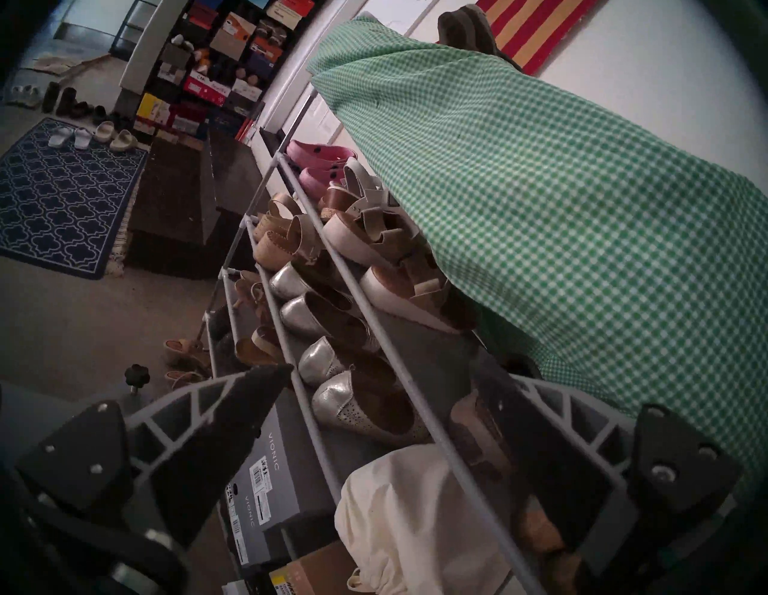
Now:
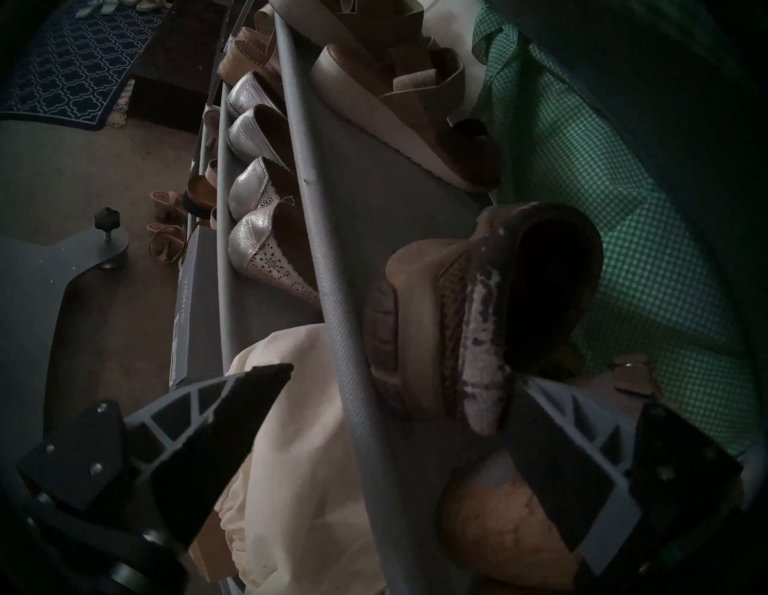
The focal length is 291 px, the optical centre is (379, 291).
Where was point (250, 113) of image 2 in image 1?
[302, 300]
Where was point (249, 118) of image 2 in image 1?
[301, 303]
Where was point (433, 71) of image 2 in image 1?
[437, 279]
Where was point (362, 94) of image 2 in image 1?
[398, 300]
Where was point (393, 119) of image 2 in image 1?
[415, 309]
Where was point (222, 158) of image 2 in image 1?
[281, 334]
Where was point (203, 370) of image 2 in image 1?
[311, 503]
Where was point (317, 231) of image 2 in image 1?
[423, 407]
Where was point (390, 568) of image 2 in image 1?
[509, 555]
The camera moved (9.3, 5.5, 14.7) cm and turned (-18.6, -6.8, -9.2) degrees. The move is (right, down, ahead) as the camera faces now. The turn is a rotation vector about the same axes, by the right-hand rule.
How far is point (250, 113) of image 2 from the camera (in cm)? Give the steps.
Same point in image 1: (302, 300)
Lens distortion: too large to triangulate
Depth by eye: about 31.9 cm
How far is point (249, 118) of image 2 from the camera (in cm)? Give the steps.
Same point in image 1: (301, 303)
Lens distortion: too large to triangulate
Depth by eye: about 32.0 cm
